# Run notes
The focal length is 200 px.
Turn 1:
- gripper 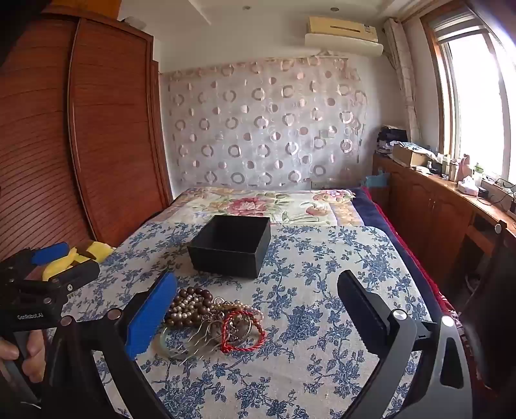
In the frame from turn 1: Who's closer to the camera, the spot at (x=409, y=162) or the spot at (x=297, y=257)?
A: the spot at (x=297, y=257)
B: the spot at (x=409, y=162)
A
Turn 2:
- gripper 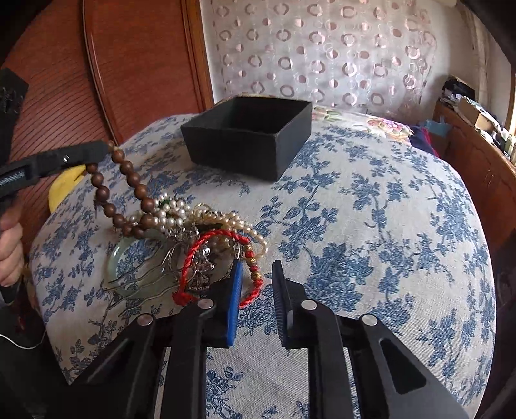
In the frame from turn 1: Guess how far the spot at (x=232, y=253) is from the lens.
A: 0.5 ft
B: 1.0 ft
B
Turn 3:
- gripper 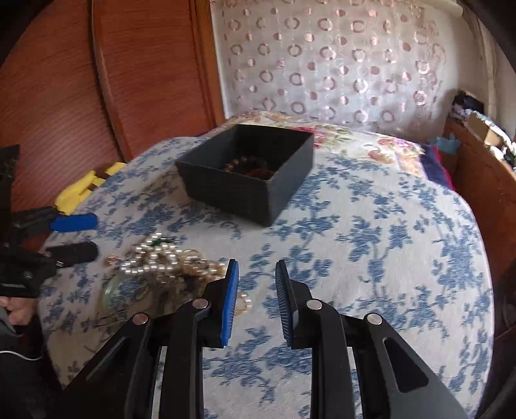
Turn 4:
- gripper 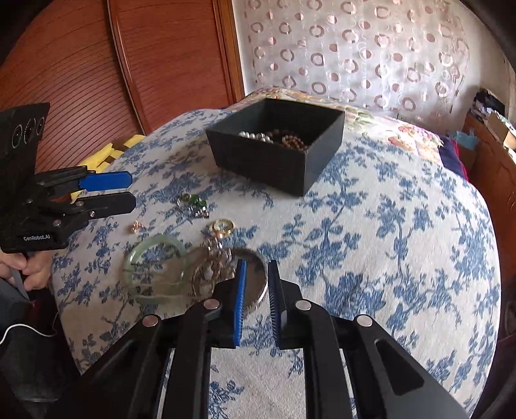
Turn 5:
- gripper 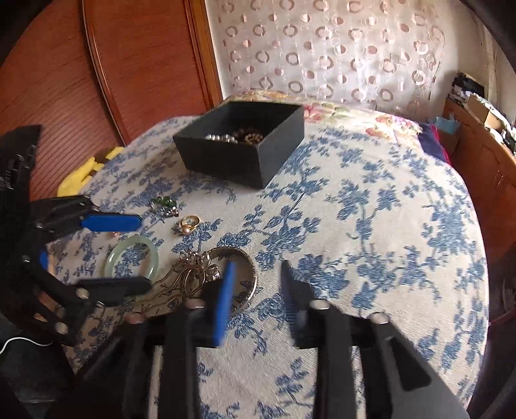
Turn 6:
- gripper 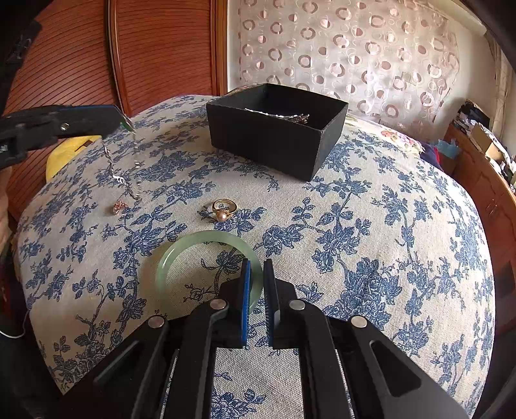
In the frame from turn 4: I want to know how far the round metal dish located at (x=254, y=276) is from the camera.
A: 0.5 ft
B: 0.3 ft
A
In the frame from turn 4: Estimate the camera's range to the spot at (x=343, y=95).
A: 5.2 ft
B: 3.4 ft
A
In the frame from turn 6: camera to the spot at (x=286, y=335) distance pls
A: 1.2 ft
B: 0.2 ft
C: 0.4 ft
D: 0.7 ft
B
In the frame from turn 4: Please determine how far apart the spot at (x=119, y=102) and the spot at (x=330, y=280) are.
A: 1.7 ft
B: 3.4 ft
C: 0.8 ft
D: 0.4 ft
B
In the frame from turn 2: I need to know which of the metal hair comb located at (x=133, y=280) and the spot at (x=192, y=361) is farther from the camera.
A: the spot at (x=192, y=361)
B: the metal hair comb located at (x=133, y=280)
B
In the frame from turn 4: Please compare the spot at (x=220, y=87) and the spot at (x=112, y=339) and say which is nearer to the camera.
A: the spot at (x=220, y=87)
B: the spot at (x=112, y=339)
B
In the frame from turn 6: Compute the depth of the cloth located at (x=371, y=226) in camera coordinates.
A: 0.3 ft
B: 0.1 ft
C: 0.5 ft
C
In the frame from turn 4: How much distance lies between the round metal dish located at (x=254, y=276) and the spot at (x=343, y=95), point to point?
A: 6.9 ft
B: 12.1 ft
A
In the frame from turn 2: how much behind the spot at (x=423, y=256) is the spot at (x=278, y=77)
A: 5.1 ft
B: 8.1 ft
A
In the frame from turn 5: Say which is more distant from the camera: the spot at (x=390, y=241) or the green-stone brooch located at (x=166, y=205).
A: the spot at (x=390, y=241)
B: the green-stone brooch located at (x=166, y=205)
B
